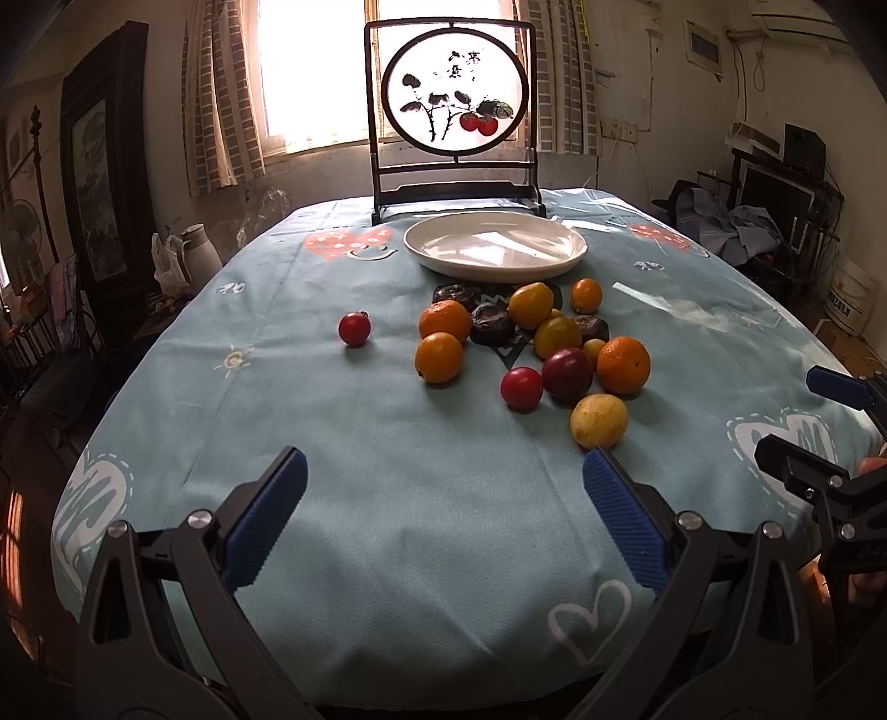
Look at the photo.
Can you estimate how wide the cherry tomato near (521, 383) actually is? approximately 3.0cm
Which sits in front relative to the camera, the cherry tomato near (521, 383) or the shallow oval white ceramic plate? the cherry tomato
